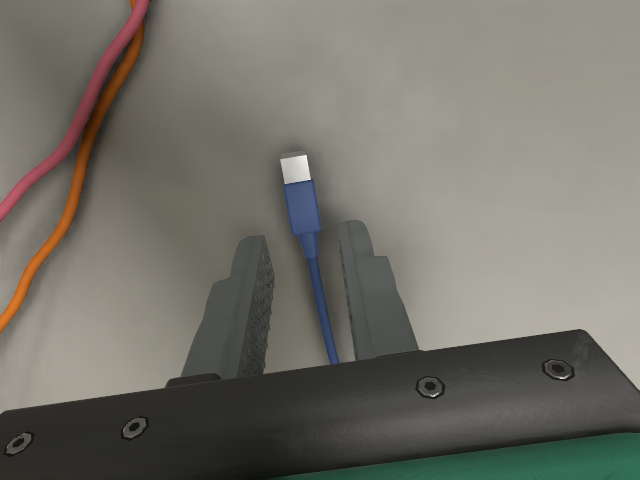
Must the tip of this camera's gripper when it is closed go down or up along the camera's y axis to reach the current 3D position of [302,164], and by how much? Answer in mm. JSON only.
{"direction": "up", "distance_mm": 37}

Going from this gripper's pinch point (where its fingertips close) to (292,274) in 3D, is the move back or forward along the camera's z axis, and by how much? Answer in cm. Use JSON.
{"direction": "forward", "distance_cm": 4.4}

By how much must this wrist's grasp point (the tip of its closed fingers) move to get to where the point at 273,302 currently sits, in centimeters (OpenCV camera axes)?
(-1.8, 2.8, 4.8)

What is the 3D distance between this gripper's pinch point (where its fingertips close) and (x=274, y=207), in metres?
0.044

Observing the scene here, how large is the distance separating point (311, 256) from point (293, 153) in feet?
0.157

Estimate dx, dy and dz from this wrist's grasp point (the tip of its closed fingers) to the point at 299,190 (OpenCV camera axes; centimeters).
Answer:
(-0.3, -2.6, 2.2)

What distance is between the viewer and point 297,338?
0.712 ft

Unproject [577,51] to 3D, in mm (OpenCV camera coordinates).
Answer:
(112, -82, 182)

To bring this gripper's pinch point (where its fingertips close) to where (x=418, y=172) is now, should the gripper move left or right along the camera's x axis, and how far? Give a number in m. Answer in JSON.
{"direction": "right", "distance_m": 0.052}

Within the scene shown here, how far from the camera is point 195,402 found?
0.075 metres

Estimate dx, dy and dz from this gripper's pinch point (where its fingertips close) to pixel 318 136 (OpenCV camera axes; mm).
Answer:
(5, -52, 28)

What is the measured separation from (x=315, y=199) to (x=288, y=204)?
1.2 cm

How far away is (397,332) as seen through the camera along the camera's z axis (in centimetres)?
10.0

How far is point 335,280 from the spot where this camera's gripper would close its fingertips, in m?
0.049

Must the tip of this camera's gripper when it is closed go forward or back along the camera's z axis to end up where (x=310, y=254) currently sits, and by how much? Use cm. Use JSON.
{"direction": "forward", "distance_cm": 3.2}

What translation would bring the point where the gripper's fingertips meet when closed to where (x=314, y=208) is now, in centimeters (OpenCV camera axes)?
(0.3, -1.8, 2.4)

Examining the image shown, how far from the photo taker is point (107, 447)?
0.069 meters

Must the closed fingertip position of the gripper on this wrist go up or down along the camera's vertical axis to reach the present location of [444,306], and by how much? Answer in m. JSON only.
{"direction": "down", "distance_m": 0.029}

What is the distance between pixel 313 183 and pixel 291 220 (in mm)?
19

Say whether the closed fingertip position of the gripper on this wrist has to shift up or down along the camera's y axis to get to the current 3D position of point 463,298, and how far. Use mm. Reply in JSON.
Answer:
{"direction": "down", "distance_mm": 25}
